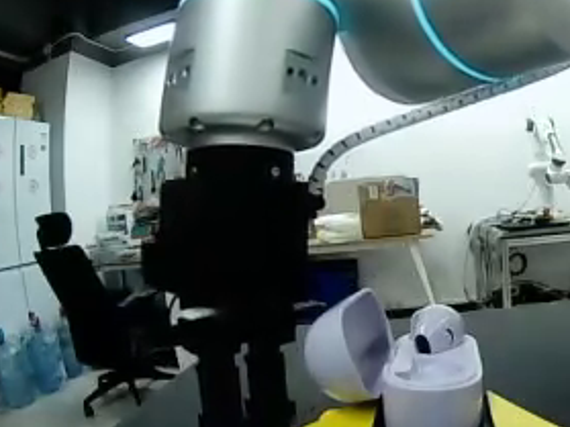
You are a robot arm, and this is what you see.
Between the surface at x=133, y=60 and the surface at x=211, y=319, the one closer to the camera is the surface at x=211, y=319.
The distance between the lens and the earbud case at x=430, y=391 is 89 mm.
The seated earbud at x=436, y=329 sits 102 mm from the camera.
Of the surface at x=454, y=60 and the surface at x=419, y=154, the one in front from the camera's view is the surface at x=454, y=60.
